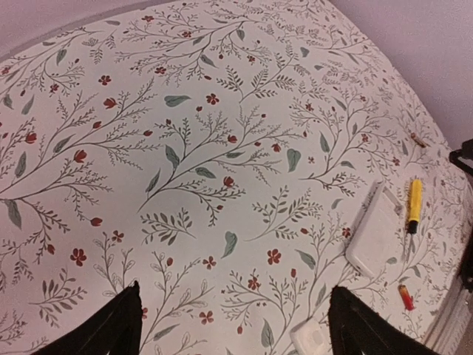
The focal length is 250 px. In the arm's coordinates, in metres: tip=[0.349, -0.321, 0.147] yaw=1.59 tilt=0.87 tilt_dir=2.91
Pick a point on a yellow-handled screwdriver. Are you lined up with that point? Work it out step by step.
Yellow-handled screwdriver: pixel (416, 186)
Going straight down, the gripper lands at: (192, 285)
Gap right in the picture ≈ 0.346 m
Gap up in the picture ≈ 0.123 m
Picture right, in the arm's axes = (cos(yaw), sin(yaw)) = (cos(1.59), sin(1.59)) = (-0.019, 1.000)
Picture up, in the arm's axes = (-sin(yaw), cos(yaw)) = (-1.000, -0.019)
Move = gap right * picture right + gap up * picture up = 0.346 * (-0.019, 1.000) + 0.123 * (-1.000, -0.019) = (-0.130, 0.344) m
Goal = tip + move = (0.349, -0.321) + (-0.130, 0.344) = (0.219, 0.023) m
Length of the move = sqrt((-0.130)^2 + 0.344^2) = 0.368 m
Lined up (within 0.02 m)? 0.368 >= 0.02, so no
